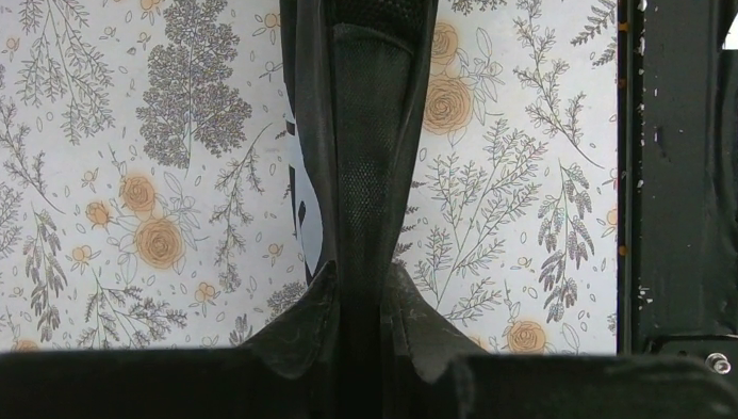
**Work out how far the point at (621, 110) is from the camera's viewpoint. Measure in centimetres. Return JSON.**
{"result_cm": 29.7}

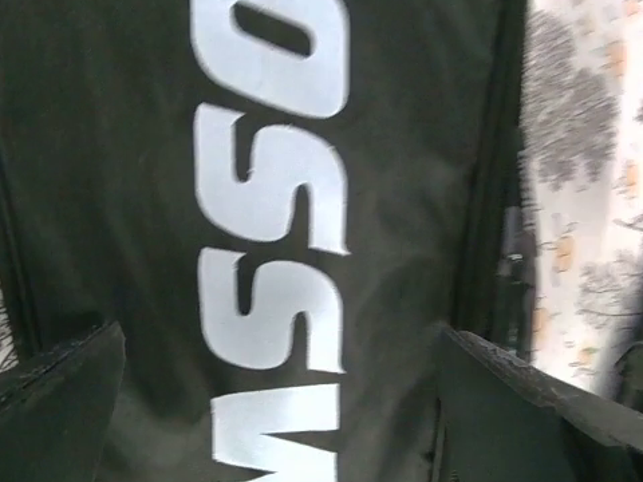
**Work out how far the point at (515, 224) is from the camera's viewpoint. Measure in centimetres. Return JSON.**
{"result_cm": 22.3}

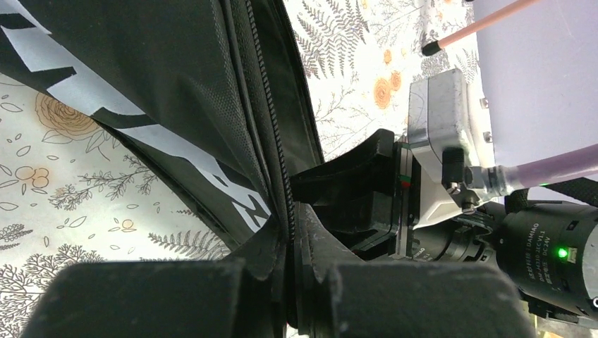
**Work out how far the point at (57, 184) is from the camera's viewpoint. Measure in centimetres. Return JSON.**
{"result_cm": 20.7}

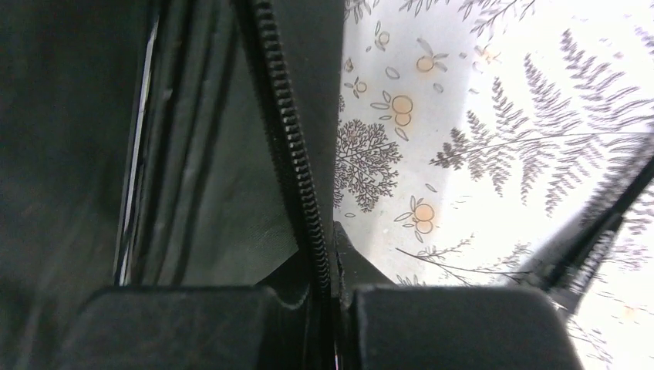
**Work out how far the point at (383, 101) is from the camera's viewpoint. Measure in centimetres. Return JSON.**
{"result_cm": 18.3}

